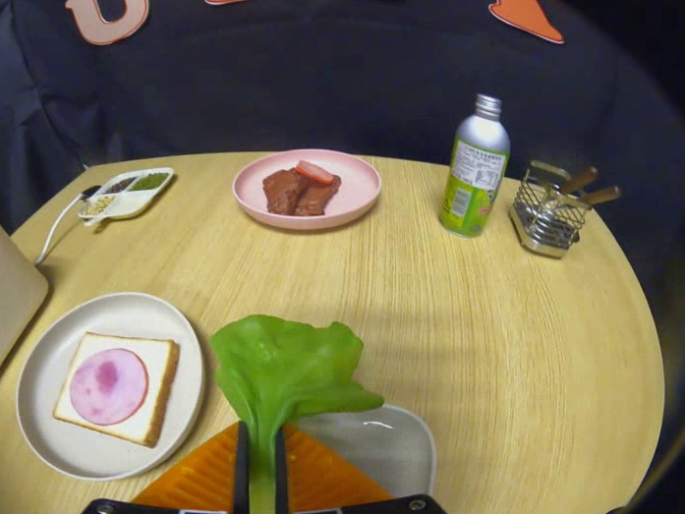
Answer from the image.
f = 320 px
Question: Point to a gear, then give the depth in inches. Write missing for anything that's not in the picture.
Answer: missing

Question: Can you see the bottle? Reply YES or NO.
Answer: YES

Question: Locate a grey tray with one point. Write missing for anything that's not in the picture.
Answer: column 386, row 444

